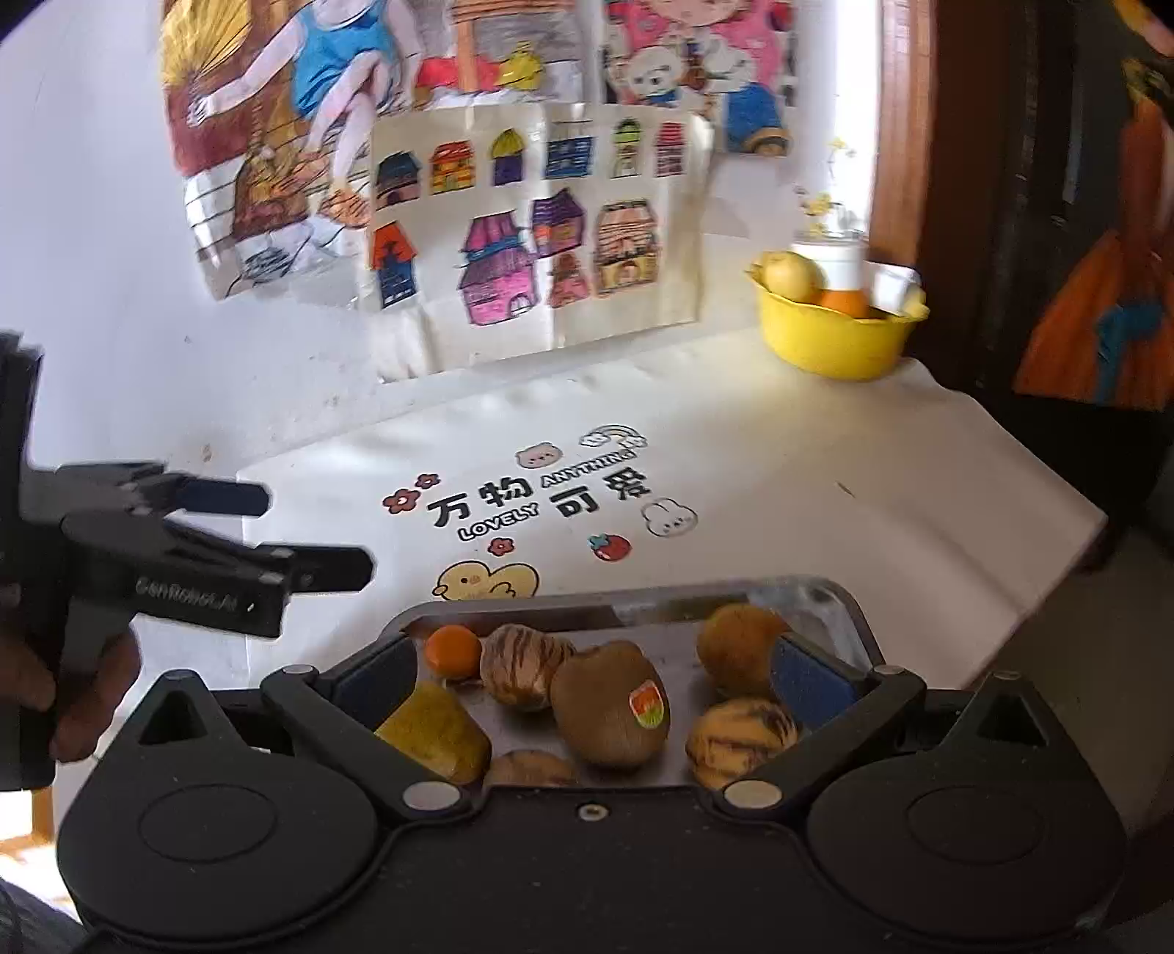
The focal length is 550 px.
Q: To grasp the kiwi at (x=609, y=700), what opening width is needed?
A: approximately 5.5 centimetres
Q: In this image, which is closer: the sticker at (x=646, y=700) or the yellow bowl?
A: the sticker
